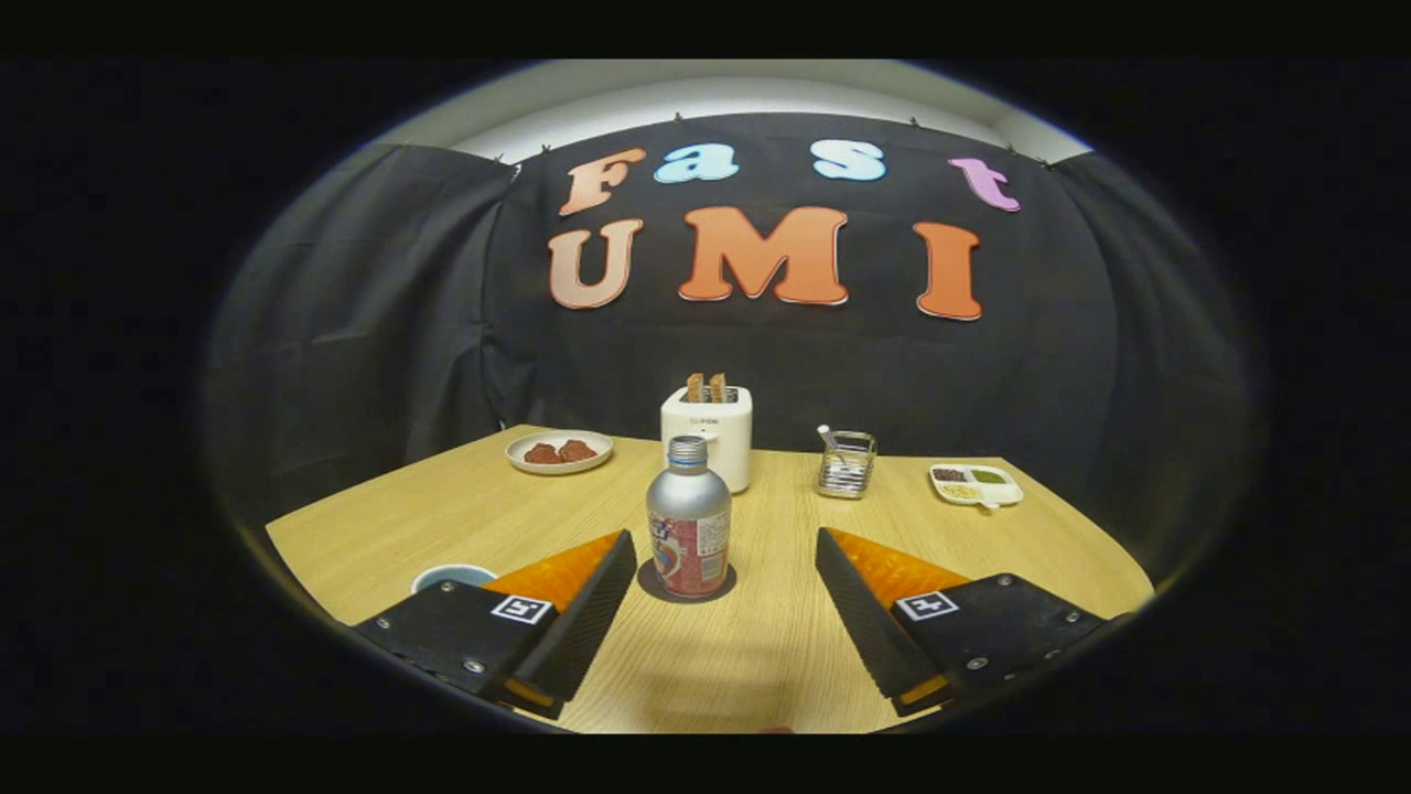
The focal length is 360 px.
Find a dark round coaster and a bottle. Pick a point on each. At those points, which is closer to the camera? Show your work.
Dark round coaster: at (648, 580), depth ≈ 31.5 cm
Bottle: at (688, 494), depth ≈ 26.8 cm
Compare the depths: 26.8 < 31.5
Closer: bottle
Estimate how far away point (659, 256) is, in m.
0.791
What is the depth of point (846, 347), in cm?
72.4
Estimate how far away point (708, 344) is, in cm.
80.7
